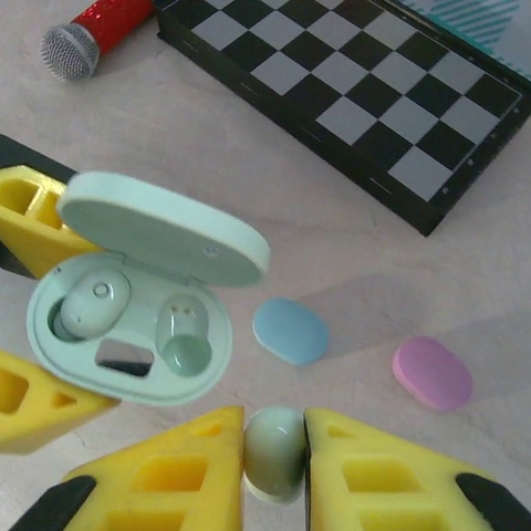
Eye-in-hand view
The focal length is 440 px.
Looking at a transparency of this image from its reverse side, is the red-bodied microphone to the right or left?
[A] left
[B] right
[B]
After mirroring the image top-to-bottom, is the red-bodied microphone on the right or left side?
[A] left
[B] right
[A]
